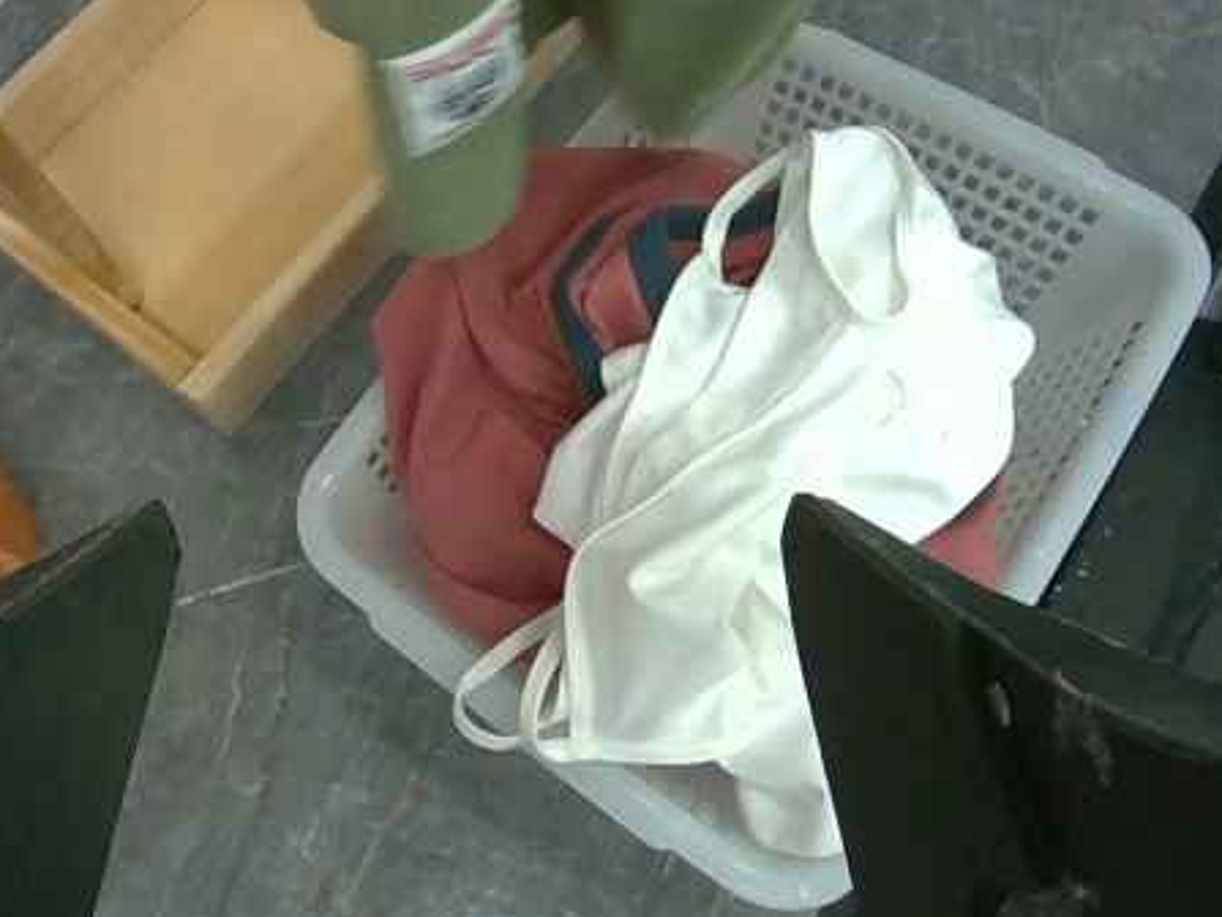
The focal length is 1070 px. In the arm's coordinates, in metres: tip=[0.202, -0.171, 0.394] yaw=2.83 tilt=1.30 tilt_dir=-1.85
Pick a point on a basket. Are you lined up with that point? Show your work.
Basket: pixel (1106, 266)
Where the gripper would land, going straight down: (569, 733)
Error right in the image: about 0.251 m
Error up in the image: about 0.204 m
Image right, in the arm's axes = (cos(yaw), sin(yaw)) = (cos(2.83), sin(2.83)) = (-0.952, 0.307)
Image up, in the arm's axes = (-sin(yaw), cos(yaw)) = (-0.307, -0.952)
Move = error right * image right + error up * image up = 0.251 * (-0.952, 0.307) + 0.204 * (-0.307, -0.952) = (-0.302, -0.117) m
Target = tip + move = (0.202, -0.171) + (-0.302, -0.117) = (-0.100, -0.288) m
Distance to move = sqrt((-0.302)^2 + (-0.117)^2) = 0.324 m
Lined up (within 0.02 m)? 0.324 >= 0.02, so no
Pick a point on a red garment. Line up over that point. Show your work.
Red garment: pixel (486, 347)
Where the gripper would land, going straight down: (569, 733)
Error right in the image: about -0.029 m
Error up in the image: about 0.155 m
Image right, in the arm's axes = (cos(yaw), sin(yaw)) = (cos(2.83), sin(2.83)) = (-0.952, 0.307)
Image up, in the arm's axes = (-sin(yaw), cos(yaw)) = (-0.307, -0.952)
Move = error right * image right + error up * image up = -0.029 * (-0.952, 0.307) + 0.155 * (-0.307, -0.952) = (-0.020, -0.156) m
Target = tip + move = (0.202, -0.171) + (-0.020, -0.156) = (0.182, -0.327) m
Distance to move = sqrt((-0.020)^2 + (-0.156)^2) = 0.157 m
Lined up to begin with (within 0.02 m)? 0.157 >= 0.02, so no
